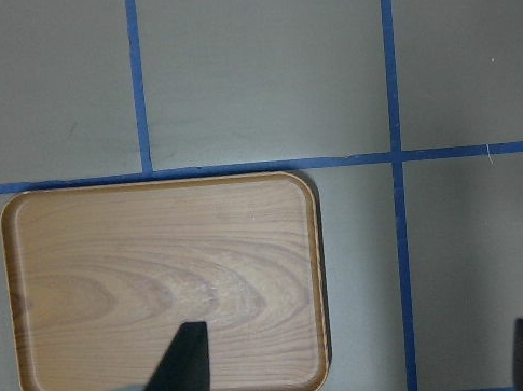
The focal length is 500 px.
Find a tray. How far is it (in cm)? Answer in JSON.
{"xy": [113, 264], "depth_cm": 49.5}
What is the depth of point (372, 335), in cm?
49.2
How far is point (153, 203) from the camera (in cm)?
49.1
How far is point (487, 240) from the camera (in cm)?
48.3
